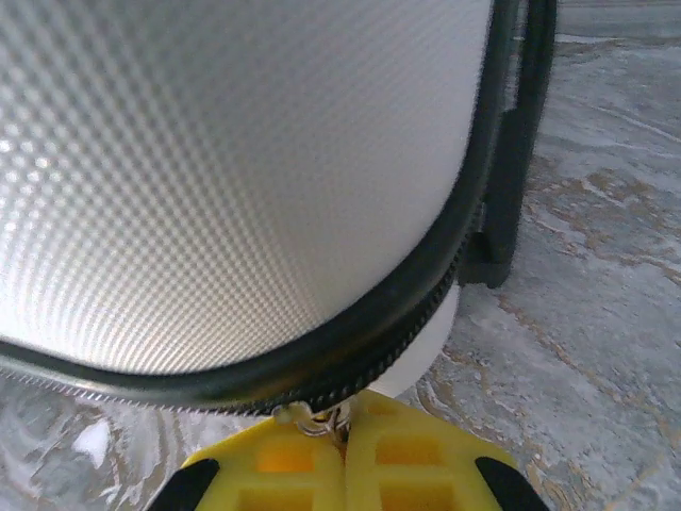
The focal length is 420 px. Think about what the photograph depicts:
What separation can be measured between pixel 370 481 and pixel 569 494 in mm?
117

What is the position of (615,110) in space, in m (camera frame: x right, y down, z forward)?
(0.137, -0.073, 0.206)

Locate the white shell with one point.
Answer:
[213, 160]

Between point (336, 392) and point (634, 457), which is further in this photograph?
point (634, 457)

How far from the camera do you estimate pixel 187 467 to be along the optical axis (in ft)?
0.20

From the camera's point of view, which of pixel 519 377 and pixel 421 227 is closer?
pixel 421 227

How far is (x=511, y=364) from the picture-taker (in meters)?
0.16

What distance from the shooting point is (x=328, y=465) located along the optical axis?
0.06 metres

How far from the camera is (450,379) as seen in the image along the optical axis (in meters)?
0.17

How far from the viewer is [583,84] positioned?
0.22 m

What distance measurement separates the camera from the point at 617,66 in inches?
8.65

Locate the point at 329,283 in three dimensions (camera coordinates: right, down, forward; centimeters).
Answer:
(-0.2, 0.4, 6.1)

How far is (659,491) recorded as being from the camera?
0.430ft

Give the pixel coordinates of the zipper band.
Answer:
(404, 319)

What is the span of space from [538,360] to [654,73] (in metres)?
0.17

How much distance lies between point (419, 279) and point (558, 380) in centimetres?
11.8

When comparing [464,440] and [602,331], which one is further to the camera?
[602,331]

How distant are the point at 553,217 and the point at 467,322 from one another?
64mm

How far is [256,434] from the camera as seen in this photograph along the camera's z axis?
0.235 ft
